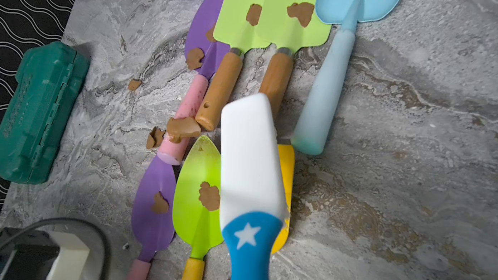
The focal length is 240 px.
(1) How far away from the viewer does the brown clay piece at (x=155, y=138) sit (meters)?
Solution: It's roughly 0.310 meters from the lens.
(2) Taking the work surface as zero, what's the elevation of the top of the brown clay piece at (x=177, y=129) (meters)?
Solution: It reaches 0.042 meters.
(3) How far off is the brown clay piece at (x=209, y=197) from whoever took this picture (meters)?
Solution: Roughly 0.243 meters from the viewpoint.
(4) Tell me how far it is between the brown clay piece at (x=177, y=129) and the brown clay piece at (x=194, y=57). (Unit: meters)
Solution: About 0.109 meters apart.
